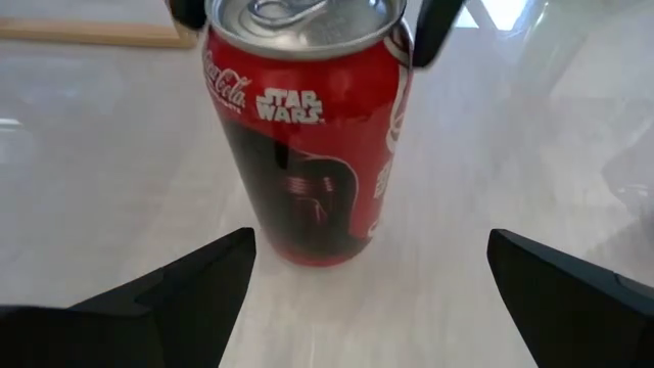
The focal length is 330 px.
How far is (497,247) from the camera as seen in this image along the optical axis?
100 millimetres

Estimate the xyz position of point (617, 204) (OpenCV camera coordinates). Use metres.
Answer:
(0.172, 0.010, 0.196)

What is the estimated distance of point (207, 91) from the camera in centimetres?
25.5

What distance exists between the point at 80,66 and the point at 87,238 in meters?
0.17

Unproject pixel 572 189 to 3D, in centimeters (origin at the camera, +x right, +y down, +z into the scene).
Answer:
(15.0, 0.1, 20.2)

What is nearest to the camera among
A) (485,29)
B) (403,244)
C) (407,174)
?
(403,244)

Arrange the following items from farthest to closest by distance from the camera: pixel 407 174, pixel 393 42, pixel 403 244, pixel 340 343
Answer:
pixel 407 174 → pixel 403 244 → pixel 340 343 → pixel 393 42

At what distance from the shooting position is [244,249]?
0.10 meters

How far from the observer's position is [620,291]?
0.209 ft

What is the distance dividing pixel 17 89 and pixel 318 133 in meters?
0.30

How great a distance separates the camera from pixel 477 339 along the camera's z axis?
0.505ft

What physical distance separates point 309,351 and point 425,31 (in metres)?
0.14

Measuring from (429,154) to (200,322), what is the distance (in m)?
0.18

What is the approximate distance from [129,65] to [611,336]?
1.091ft

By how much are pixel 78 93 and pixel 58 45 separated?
7.9 centimetres

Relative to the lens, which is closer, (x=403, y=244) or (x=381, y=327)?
(x=381, y=327)

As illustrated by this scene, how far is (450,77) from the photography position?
0.871 feet

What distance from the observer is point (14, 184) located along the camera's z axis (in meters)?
0.20

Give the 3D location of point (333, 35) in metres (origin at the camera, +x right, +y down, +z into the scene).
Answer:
(0.001, -0.039, 0.084)

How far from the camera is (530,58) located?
0.919ft

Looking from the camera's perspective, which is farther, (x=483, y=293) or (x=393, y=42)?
(x=483, y=293)

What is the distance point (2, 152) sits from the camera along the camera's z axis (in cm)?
21.9

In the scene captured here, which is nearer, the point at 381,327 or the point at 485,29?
the point at 381,327
